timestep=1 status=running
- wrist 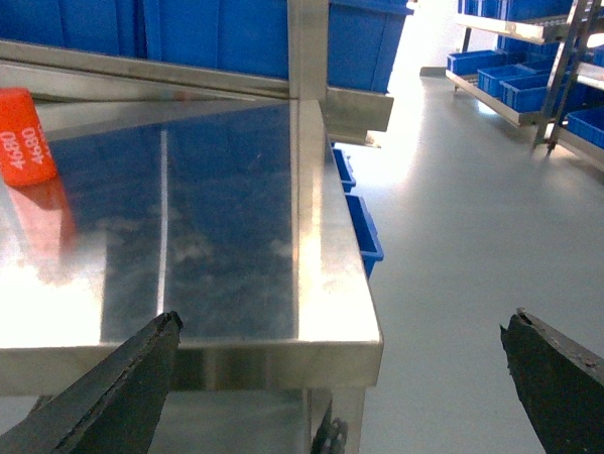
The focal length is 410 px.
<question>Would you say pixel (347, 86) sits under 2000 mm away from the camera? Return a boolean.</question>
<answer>true</answer>
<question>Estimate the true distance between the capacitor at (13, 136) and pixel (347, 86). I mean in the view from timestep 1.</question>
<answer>approximately 569 mm</answer>
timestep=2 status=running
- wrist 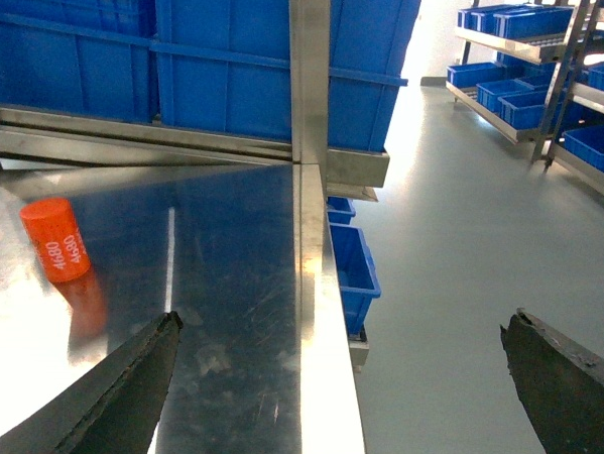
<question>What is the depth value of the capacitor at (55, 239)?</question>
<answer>approximately 430 mm</answer>
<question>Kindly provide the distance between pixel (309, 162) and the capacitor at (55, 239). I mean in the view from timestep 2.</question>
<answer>approximately 451 mm</answer>
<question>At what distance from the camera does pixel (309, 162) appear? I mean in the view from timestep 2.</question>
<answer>approximately 760 mm</answer>
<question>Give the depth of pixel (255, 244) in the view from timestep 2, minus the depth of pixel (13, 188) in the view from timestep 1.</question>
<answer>140 mm</answer>
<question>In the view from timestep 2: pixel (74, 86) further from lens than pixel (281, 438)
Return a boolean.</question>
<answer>true</answer>
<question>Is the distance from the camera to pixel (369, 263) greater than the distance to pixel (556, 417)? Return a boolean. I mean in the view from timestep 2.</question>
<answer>true</answer>
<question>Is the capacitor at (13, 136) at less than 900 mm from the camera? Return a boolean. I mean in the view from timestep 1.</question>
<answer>true</answer>
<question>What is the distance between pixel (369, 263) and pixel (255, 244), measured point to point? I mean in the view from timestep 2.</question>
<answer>approximately 720 mm</answer>
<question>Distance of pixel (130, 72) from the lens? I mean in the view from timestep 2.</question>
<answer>approximately 804 mm</answer>
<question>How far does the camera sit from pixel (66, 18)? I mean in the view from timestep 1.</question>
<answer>approximately 750 mm</answer>
